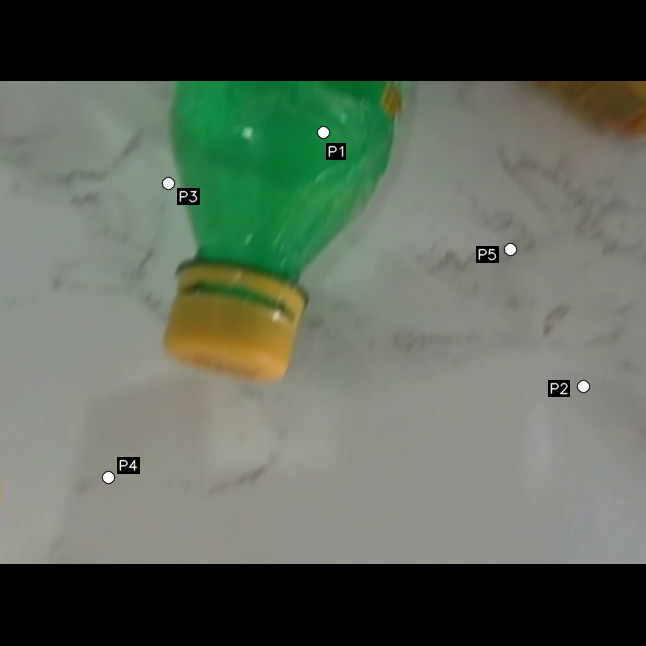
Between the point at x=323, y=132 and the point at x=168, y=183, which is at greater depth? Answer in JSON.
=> {"result": "point at x=168, y=183"}
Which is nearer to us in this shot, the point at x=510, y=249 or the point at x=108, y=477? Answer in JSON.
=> {"result": "point at x=108, y=477"}
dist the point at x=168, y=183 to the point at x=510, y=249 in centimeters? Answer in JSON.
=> {"result_cm": 11.7}
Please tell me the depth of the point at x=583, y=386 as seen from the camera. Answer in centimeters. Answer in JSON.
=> {"result_cm": 24.1}
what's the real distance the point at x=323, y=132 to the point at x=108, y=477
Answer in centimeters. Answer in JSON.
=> {"result_cm": 9.9}
